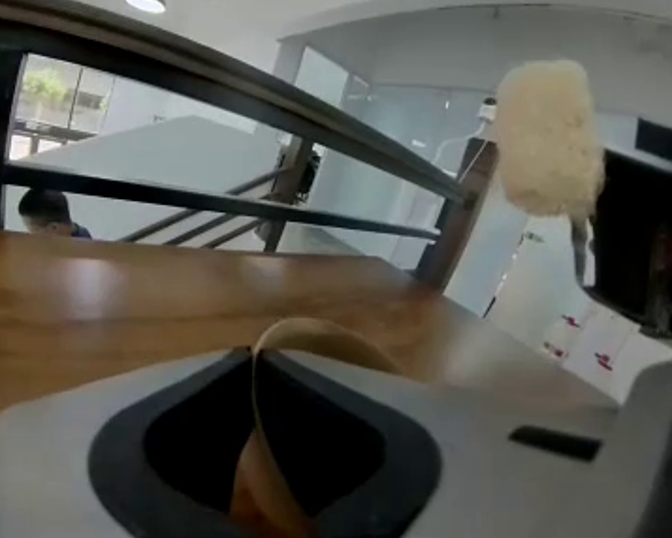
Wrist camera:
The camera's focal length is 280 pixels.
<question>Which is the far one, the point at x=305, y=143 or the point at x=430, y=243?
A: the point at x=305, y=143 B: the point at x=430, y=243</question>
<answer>A: the point at x=305, y=143</answer>
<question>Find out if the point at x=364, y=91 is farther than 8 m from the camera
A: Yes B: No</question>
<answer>B: No</answer>
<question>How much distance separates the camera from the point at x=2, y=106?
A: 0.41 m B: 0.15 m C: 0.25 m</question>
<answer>B: 0.15 m</answer>
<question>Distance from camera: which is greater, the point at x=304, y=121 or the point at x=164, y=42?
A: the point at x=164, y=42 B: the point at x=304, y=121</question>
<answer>B: the point at x=304, y=121</answer>
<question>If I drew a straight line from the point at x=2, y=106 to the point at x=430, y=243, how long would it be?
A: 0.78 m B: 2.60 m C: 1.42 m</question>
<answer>C: 1.42 m</answer>
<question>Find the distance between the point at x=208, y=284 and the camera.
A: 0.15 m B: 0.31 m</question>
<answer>B: 0.31 m</answer>
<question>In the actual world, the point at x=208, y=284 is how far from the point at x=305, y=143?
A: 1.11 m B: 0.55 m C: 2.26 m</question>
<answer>C: 2.26 m</answer>
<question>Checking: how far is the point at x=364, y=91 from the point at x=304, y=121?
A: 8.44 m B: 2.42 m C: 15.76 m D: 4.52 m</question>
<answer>D: 4.52 m</answer>
